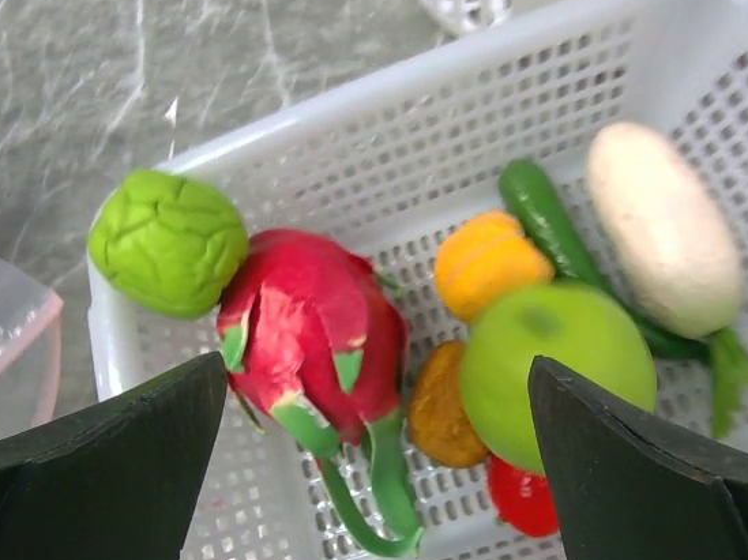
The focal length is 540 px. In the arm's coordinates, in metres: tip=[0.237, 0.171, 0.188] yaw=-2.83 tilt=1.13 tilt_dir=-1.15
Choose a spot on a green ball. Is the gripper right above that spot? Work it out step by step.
Green ball: pixel (169, 241)
Where the gripper would land: (441, 402)
Gap right in the image: about -0.104 m
Gap up in the image: about 0.063 m
Image right, in the arm's axes = (cos(yaw), sin(yaw)) = (cos(-2.83), sin(-2.83)) = (-0.952, -0.307)
Image up, in the arm's axes = (-sin(yaw), cos(yaw)) = (0.307, -0.952)
Move = gap right * image right + gap up * image up = -0.104 * (-0.952, -0.307) + 0.063 * (0.307, -0.952) = (0.118, -0.028) m
Goal = tip + move = (0.237, 0.171) + (0.118, -0.028) = (0.355, 0.143) m
Length of the move = sqrt(0.118^2 + (-0.028)^2) = 0.121 m
Lined up (within 0.02 m)? 0.121 >= 0.02, so no
